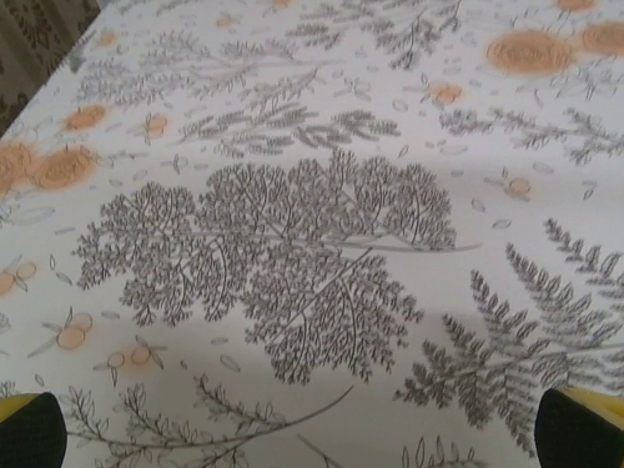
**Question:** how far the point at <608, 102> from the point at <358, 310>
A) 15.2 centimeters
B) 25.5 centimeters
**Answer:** A)

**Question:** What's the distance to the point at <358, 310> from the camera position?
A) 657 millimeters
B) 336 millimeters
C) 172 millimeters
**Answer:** C)

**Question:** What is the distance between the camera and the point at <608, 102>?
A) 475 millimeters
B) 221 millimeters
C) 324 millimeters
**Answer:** B)

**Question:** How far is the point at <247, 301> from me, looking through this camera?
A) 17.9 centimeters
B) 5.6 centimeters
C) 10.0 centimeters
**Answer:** A)

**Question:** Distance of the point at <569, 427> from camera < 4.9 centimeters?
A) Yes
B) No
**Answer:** B)

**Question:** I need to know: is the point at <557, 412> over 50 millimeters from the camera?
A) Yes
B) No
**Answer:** A)

